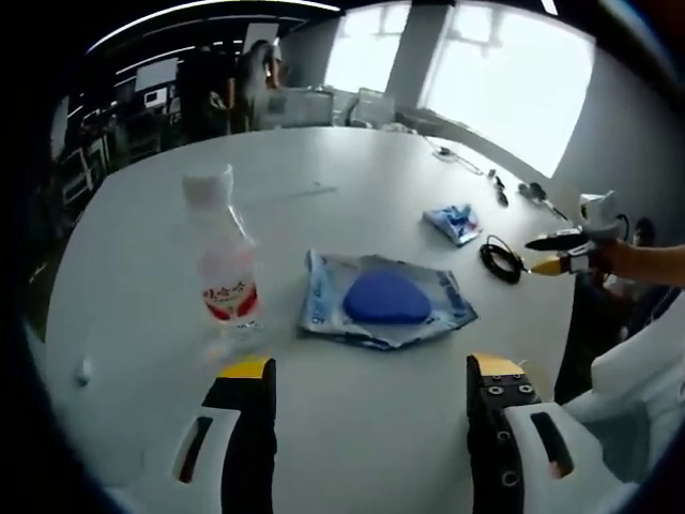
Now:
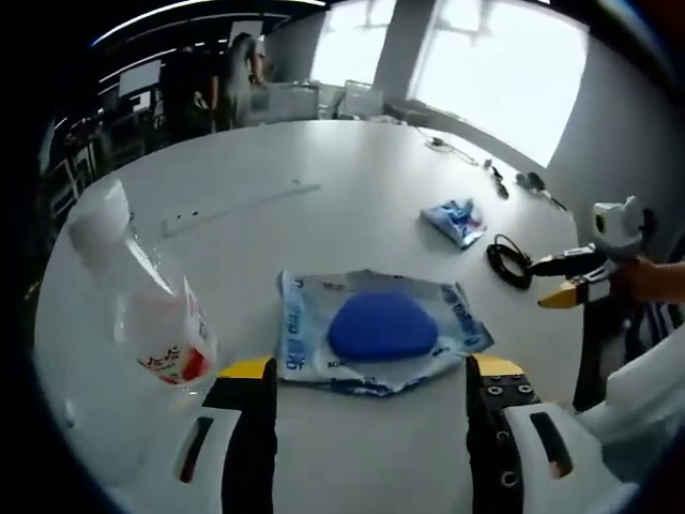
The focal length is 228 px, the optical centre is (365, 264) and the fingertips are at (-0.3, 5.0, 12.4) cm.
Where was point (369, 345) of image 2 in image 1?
[376, 311]
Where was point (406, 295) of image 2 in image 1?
[406, 277]
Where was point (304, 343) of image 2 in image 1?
[325, 305]
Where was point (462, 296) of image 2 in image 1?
[454, 280]
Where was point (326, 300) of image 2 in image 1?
[343, 275]
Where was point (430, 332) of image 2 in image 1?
[425, 306]
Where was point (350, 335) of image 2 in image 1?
[361, 302]
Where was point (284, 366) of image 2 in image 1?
[309, 320]
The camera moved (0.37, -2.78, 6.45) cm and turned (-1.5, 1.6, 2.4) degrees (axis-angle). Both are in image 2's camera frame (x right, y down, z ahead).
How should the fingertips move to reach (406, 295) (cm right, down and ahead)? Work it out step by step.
Match in image 1: (406, 277)
Lens distortion: small
With the camera's turn undone = (406, 277) rotated by (1.5, -1.6, -2.4) degrees = (400, 269)
Shift in y = 269 − 295 = -26 px
Pixels from centre = 269 − 264 = 5 px
Depth = (focal length × move down − pixels from centre × move ahead) / shift = (228 × (-2.78) − 5 × 6.45) / (-26) = (-633.84 − 32.25) / (-26) = -666.09 / (-26) = 25.6 cm
Right of the camera = (x − centre x) × depth / focal length = (406 − 365) × 25.6 / 228 = 4.6 cm
Down from the camera = (y − centre y) × depth / focal length = (295 − 264) × 25.6 / 228 = 3.5 cm
From the fingertips = (right, down, depth) − fingertips = (4.6, 3.5, 25.6) − (-0.3, 5.0, 12.4) = (4.9, -1.5, 13.2) cm
Is that point where the fingertips would close? no
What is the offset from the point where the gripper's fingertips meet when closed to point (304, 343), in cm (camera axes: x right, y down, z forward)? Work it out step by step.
Match in image 1: (325, 305)
Lens distortion: too large to triangulate
Depth by eye ≈ 18.7 cm
Right of the camera ≈ -5.4 cm
Down from the camera ≈ 7.0 cm
From the fingertips = (right, down, depth) − fingertips = (-5.4, 7.0, 18.7) − (-0.3, 5.0, 12.4) = (-5.1, 2.0, 6.3) cm
Is that point where the fingertips would close? no
